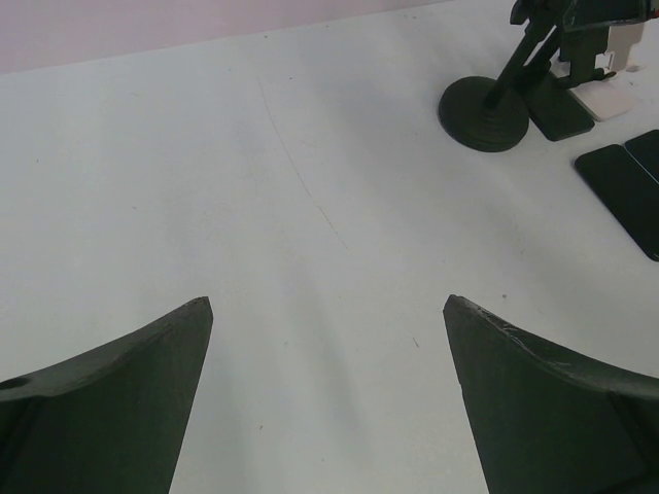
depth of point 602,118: 516 mm.
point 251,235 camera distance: 405 mm.
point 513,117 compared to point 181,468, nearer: Point 181,468.
